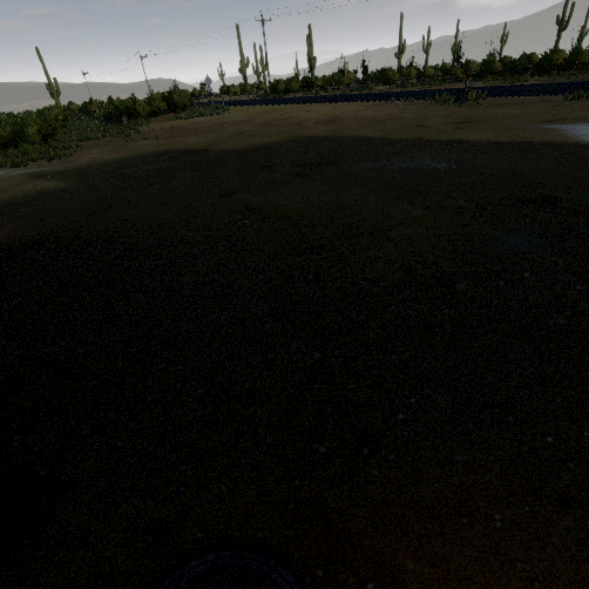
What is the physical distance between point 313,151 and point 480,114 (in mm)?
7883

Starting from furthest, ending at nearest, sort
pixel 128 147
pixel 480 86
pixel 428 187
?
1. pixel 480 86
2. pixel 128 147
3. pixel 428 187

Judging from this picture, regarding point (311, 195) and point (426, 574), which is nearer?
point (426, 574)

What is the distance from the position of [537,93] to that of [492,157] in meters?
13.9

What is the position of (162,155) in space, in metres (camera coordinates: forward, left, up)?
(15.38, 5.09, 5.34)

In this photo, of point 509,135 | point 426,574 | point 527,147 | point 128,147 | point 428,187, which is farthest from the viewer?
point 128,147

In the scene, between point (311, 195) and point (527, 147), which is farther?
point (527, 147)

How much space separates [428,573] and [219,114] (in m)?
32.6

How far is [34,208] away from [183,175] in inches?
145

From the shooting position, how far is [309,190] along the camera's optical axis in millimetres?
7917

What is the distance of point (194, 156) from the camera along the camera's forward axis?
14.3 m

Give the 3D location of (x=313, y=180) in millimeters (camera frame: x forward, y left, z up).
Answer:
(8847, -463, 2590)

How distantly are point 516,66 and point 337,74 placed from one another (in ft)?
103

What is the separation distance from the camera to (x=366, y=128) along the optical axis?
15.4 m

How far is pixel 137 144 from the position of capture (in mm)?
19895

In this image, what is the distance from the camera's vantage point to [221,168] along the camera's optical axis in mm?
11499

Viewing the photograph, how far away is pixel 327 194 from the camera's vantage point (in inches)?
296

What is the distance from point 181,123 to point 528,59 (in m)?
54.0

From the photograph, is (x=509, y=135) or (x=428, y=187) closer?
(x=428, y=187)

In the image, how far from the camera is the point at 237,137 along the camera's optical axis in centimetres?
1775

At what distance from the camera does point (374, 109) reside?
20786mm

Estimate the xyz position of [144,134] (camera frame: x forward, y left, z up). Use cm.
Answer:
(2470, 920, 981)

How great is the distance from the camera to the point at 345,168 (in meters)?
9.57
